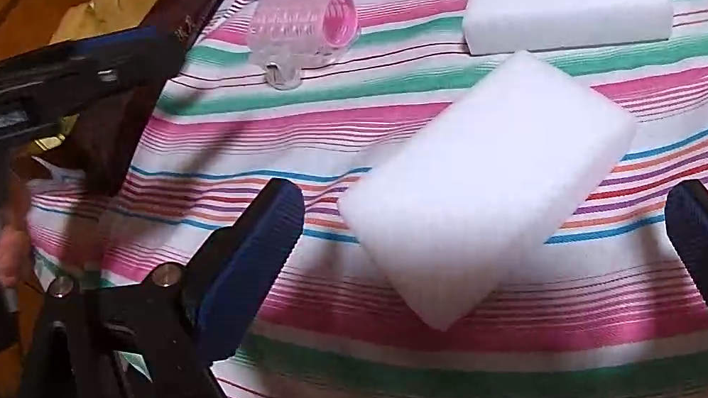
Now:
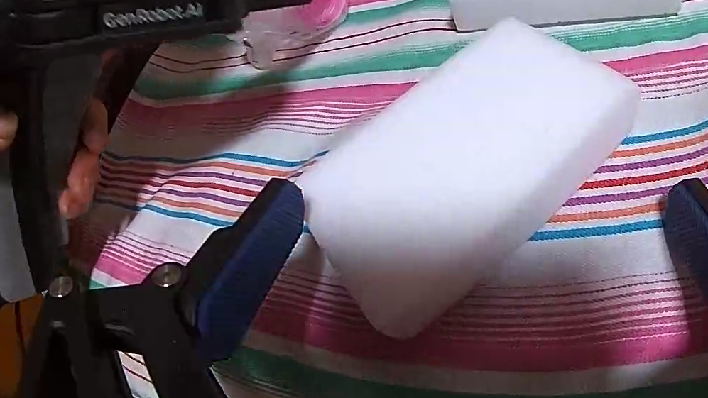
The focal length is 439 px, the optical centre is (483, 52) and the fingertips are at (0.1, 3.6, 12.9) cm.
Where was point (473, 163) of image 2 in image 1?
[494, 182]
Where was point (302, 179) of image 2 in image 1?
[342, 197]
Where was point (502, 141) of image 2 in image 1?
[518, 163]
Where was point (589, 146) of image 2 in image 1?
[595, 169]
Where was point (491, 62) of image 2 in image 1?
[506, 94]
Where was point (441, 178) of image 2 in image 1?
[467, 195]
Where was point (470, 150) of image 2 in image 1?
[491, 171]
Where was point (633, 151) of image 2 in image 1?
[629, 166]
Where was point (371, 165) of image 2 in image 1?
[404, 184]
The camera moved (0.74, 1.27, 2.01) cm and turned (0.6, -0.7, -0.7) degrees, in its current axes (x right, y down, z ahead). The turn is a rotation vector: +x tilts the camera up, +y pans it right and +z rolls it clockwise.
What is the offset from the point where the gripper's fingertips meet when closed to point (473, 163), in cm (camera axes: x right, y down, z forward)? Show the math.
In image 1: (494, 182)
Lens distortion: small
Corrected for the turn = (494, 182) rotated by (-0.6, 0.7, 0.7) degrees = (498, 187)
Disparity in x = 498 − 473 = 25 px
Pixels from centre = 498 − 483 = 15 px
Depth = (focal length × move right − pixels from centre × move ahead) ÷ disparity = (439 × 0.74 − 15 × 2.01) ÷ 25 = (324.86 − 30.15) ÷ 25 = 294.71 ÷ 25 = 11.8 cm
Right of the camera = (x − centre x) × depth ÷ focal length = (473 − 483) × 11.8 ÷ 439 = -0.3 cm
Down from the camera = (y − centre y) × depth ÷ focal length = (163 − 52) × 11.8 ÷ 439 = 3.0 cm
Offset = (right, down, depth) − fingertips = (-0.3, 3.0, 11.8) − (0.1, 3.6, 12.9) = (-0.4, -0.6, -1.1) cm
Would the fingertips close on that exact spot? yes
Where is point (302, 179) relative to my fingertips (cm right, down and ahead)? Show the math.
In image 1: (342, 197)
Lens distortion: too large to triangulate
Depth by eye ≈ 12.0 cm
Right of the camera ≈ -5.5 cm
Down from the camera ≈ 3.9 cm
Offset = (right, down, depth) − fingertips = (-5.5, 3.9, 12.0) − (0.1, 3.6, 12.9) = (-5.6, 0.3, -0.9) cm
Would the fingertips close on that exact spot? no
